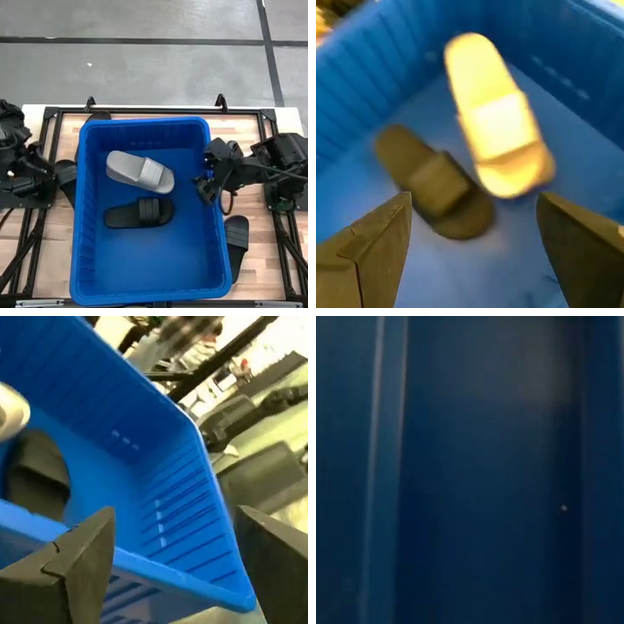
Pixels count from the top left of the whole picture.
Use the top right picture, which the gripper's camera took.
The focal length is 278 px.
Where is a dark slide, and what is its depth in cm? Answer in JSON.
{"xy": [433, 185], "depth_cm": 45.5}
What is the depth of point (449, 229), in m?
0.440
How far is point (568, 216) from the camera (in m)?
0.081
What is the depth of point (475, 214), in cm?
44.1
